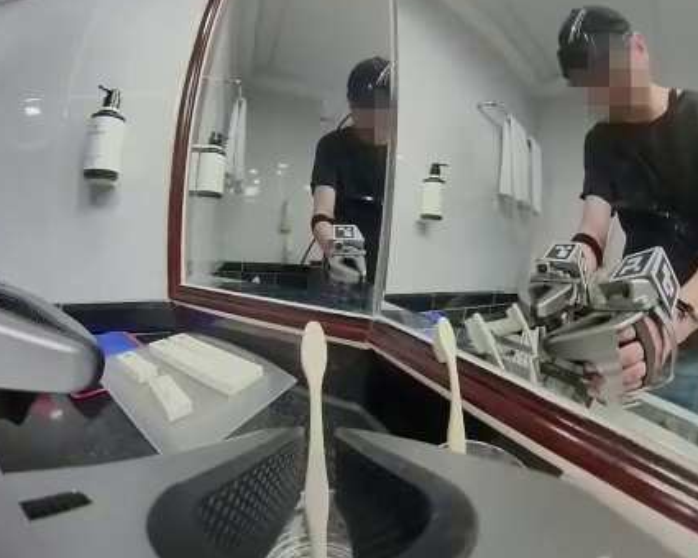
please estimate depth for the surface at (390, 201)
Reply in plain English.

The surface at (390, 201) lies at roughly 28.9 centimeters from the camera.

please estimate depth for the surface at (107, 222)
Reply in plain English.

The surface at (107, 222) lies at roughly 32.4 centimeters from the camera.

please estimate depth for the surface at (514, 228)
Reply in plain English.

The surface at (514, 228) lies at roughly 110.4 centimeters from the camera.

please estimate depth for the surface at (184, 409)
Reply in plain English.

The surface at (184, 409) lies at roughly 19.7 centimeters from the camera.

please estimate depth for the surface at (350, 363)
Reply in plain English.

The surface at (350, 363) lies at roughly 31.4 centimeters from the camera.

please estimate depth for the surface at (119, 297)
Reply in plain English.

The surface at (119, 297) lies at roughly 35.3 centimeters from the camera.

